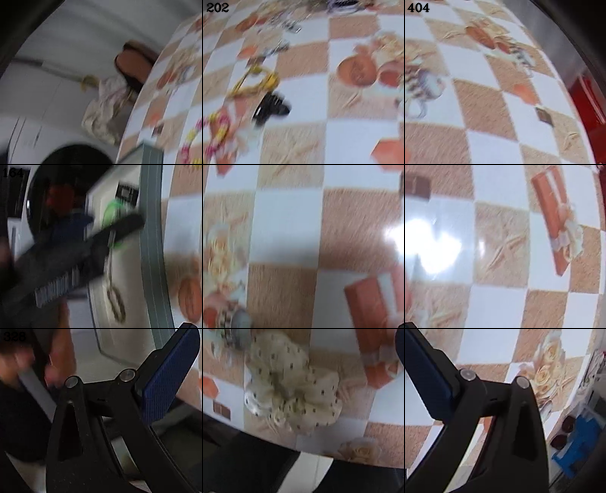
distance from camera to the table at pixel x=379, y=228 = 168 mm.
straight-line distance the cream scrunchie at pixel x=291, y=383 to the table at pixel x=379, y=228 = 138 mm.
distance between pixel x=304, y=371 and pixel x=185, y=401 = 200 mm.
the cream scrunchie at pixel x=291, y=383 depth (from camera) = 164 mm.
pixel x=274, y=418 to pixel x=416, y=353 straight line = 136 mm.
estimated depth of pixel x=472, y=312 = 141 mm.
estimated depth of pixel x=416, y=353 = 84 mm.
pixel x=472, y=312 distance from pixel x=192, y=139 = 339 mm.
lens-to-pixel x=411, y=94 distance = 154 mm.
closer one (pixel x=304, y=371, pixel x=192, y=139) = Pixel x=304, y=371.
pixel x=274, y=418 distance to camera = 159 mm.
